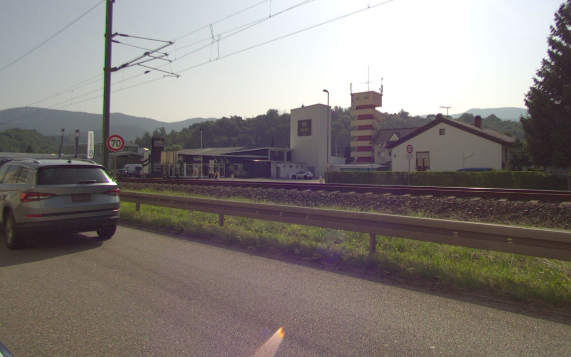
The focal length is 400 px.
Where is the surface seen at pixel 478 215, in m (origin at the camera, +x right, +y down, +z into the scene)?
(4.21, 0.79, 8.43)

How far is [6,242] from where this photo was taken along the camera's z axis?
8.27 metres

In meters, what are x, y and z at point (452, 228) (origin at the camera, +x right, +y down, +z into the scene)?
(3.24, 0.95, 7.55)

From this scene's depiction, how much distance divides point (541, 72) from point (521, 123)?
3.61m

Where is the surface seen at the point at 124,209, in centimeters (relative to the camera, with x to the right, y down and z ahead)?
(-250, 45, 641)

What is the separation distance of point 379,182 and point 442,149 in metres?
7.07

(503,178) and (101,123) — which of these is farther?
(503,178)

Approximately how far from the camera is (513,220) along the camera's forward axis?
7.80 metres

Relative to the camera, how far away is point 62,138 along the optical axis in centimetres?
7724

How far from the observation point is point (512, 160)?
3071cm

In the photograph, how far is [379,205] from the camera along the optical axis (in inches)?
410

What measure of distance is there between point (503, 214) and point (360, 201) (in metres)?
3.77

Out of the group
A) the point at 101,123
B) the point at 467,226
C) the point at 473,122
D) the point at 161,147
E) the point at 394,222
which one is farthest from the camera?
the point at 161,147

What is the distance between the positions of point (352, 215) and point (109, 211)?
5.49 metres

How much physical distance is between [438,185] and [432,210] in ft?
56.2

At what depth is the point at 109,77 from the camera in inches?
807

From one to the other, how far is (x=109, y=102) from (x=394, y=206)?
16250 millimetres

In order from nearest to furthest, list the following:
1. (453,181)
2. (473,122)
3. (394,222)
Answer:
(394,222) < (453,181) < (473,122)

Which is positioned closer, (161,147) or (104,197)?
(104,197)

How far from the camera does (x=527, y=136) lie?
27.9m

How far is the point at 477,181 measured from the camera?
76.3 feet

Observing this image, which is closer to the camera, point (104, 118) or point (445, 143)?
point (104, 118)

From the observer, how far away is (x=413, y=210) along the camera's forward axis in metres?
9.55
